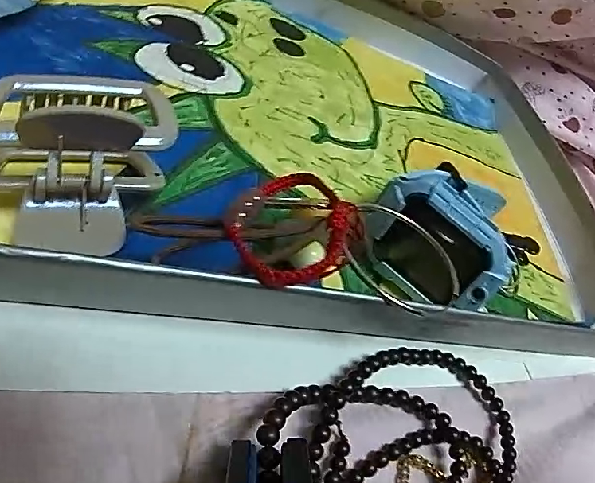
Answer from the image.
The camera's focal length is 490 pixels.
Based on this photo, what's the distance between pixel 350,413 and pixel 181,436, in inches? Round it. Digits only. 2
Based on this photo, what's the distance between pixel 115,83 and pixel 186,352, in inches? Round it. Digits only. 4
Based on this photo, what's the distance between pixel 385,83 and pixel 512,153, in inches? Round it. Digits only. 4
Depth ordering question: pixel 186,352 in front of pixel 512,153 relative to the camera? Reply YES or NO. YES
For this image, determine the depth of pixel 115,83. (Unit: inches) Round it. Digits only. 6
